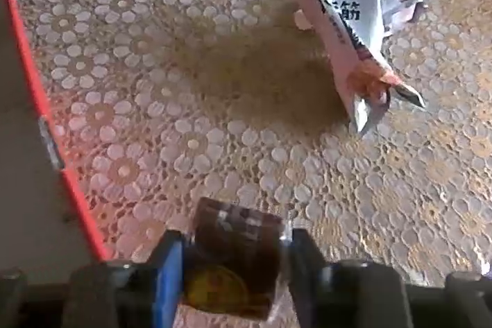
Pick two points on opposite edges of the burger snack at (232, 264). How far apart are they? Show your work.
Actual size ≈ 3.1 cm
Opposite edges: (221, 314), (246, 208)
Apparent size = √((246 − 221)² + (314 − 208)²) = 109 px
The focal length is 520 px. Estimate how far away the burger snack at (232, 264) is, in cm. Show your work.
Distance = focal length × actual size ÷ apparent size = 520 × 3.1 ÷ 109 = 14.8 cm
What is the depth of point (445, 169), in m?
0.35
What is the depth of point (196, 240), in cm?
14.0
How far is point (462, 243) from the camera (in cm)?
32.2
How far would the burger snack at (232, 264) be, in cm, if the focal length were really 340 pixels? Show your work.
Distance = focal length × actual size ÷ apparent size = 340 × 3.1 ÷ 109 = 9.7 cm
